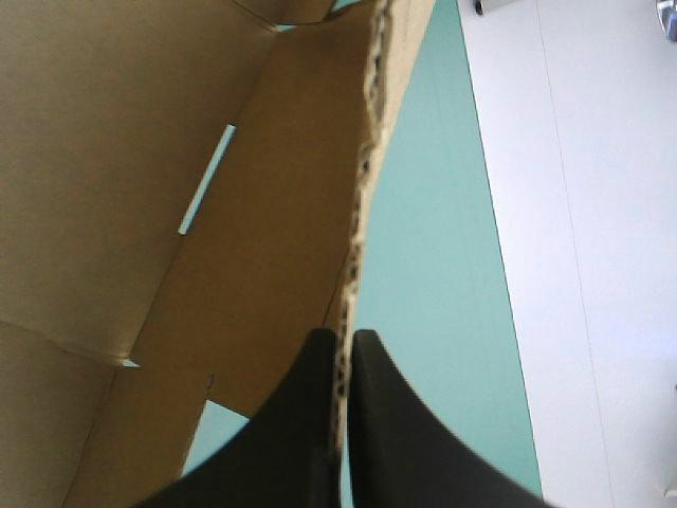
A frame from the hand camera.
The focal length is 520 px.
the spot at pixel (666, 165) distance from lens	0.825 m
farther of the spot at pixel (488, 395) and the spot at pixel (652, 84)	the spot at pixel (652, 84)
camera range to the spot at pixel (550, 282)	0.605 m
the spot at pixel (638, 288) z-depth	0.767 m
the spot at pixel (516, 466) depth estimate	0.578 m
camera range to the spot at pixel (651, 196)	0.788 m
